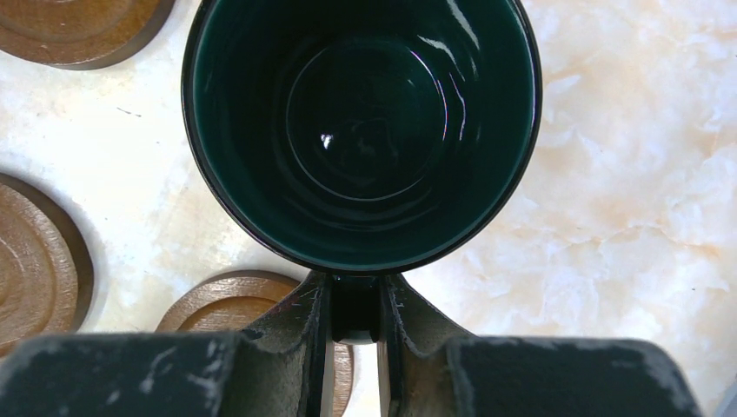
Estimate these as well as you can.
shallower of pixel <524, 31> and pixel <136, 131>: Pixel <524, 31>.
camera-to-pixel <463, 92> distance: 5.2 in.
pixel <665, 75> → pixel <524, 31> length: 5.4 in.
estimated depth of pixel <100, 146>: 7.4 in.
depth of pixel <665, 75>: 7.4 in.
depth to pixel <247, 89>: 4.6 in.
pixel <503, 261> camera distance: 8.0 in.
true distance pixel <100, 146> to pixel <136, 131>: 0.8 in.
